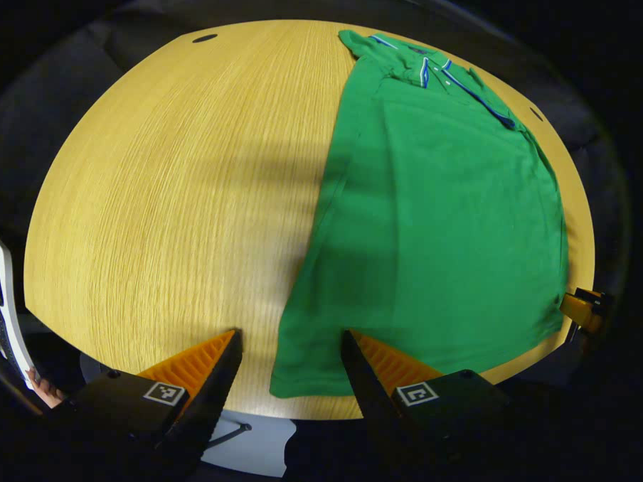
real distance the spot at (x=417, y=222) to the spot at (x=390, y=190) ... 3.5cm
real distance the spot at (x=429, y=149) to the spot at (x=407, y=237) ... 10.8cm
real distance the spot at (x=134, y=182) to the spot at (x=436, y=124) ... 32.3cm
